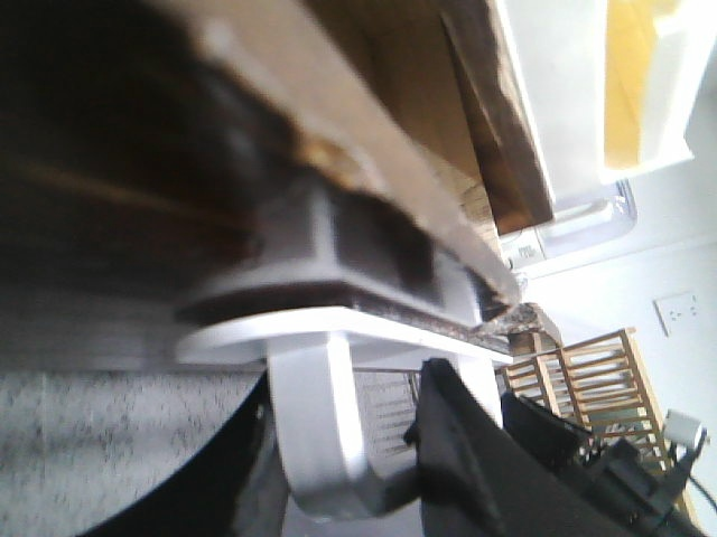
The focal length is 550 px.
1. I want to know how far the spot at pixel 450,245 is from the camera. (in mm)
84
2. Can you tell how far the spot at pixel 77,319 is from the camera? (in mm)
92
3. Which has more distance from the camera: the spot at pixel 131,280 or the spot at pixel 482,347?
spot at pixel 482,347
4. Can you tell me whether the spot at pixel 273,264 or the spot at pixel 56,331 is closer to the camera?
spot at pixel 273,264
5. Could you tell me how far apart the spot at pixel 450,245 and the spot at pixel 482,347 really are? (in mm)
111
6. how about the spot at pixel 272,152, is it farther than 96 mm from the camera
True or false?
false
